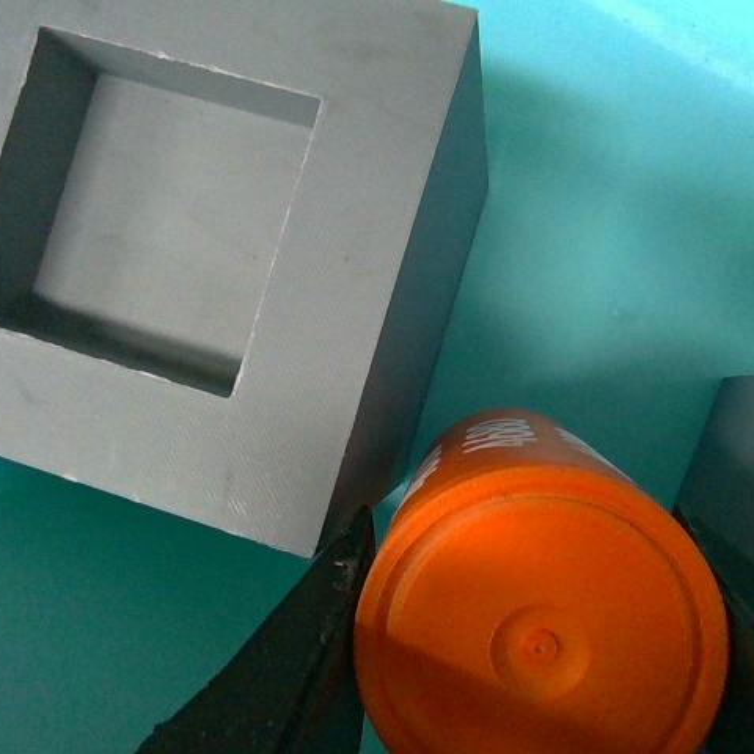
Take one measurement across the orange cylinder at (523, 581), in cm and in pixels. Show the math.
Physical size ≈ 4.3 cm
Endpoints: (366, 581), (713, 581)
Apparent size = 713 - 366 = 347 px
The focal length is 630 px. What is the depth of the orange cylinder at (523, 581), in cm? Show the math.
Depth = focal length · physical size / apparent size = 630 · 4.3 / 347 = 7.8 cm
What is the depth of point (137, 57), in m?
0.100
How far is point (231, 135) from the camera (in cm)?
10.6
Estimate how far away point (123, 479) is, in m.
0.096
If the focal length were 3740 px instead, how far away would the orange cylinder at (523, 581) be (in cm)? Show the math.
Depth = focal length · physical size / apparent size = 3740 · 4.3 / 347 = 46.3 cm
